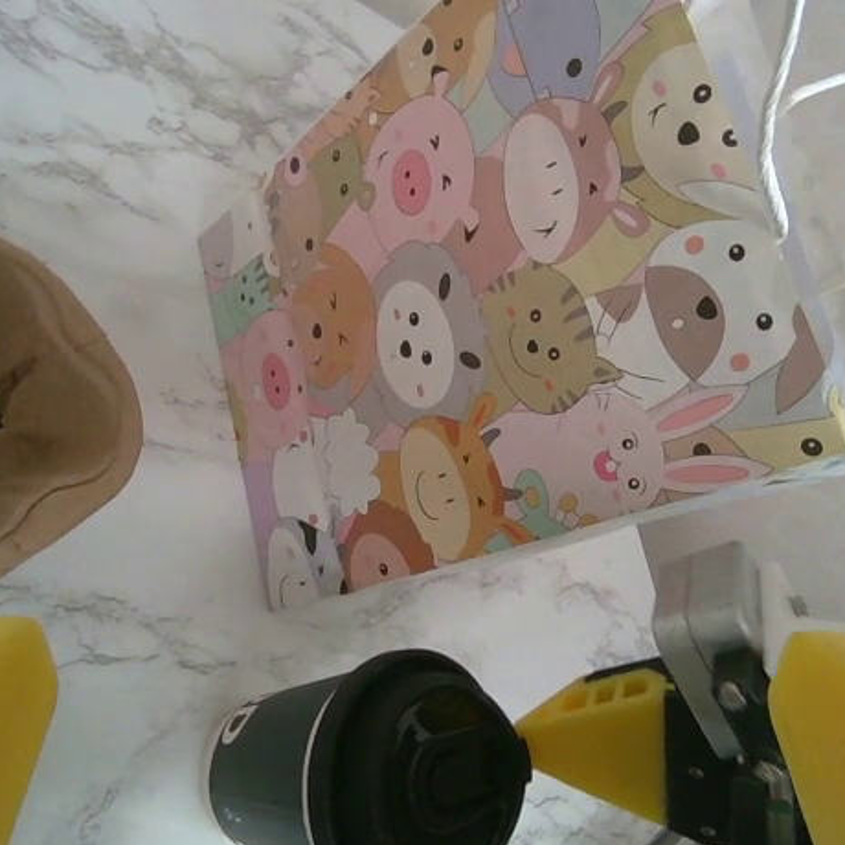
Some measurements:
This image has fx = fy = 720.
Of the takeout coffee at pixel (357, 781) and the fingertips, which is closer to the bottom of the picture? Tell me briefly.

The takeout coffee at pixel (357, 781) is nearer the bottom of the picture than the fingertips.

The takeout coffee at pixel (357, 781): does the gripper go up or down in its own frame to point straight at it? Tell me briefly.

The gripper should go down.

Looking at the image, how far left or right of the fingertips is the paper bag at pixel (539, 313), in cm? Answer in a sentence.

The lateral offset of the paper bag at pixel (539, 313) from the gripper fingertips is 4.1 cm right.

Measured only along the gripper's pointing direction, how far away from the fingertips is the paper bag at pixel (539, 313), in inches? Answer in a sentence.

The along-axis distance from the fingertips to the paper bag at pixel (539, 313) works out to 6.7 in.

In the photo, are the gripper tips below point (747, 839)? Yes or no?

No.

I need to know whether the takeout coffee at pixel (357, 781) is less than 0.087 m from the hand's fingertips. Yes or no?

no

